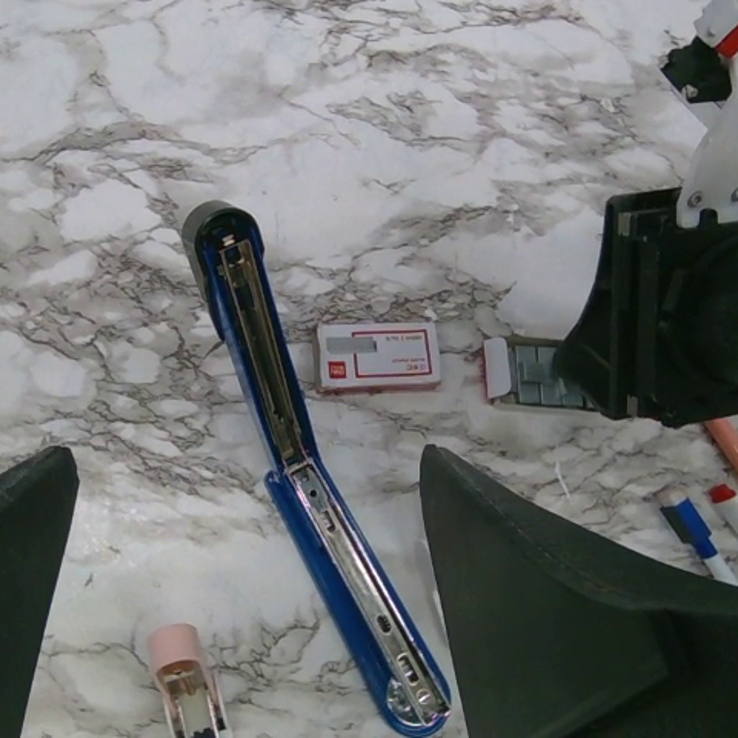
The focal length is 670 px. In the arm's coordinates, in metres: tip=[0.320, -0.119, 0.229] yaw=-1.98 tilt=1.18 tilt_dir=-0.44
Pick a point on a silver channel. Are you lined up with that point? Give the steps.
Silver channel: pixel (418, 700)
Spot straight below the gripper: (228, 535)
Error right in the image ≈ 0.094 m
Error up in the image ≈ -0.080 m
Image right, in the arm's axes = (cos(yaw), sin(yaw)) = (cos(-1.98), sin(-1.98)) = (-0.398, -0.917)
Image up, in the arm's axes = (-sin(yaw), cos(yaw)) = (0.917, -0.398)
Move = error right × image right + error up × image up = 0.094 × (-0.398, -0.917) + (-0.080) × (0.917, -0.398) = (-0.111, -0.054) m
New position = tip + move = (0.320, -0.119) + (-0.111, -0.054) = (0.209, -0.173) m
Length of the move = √((-0.111)² + (-0.054)²) = 0.123 m
Lined up (within 0.02 m)? 0.123 ≥ 0.02, so no
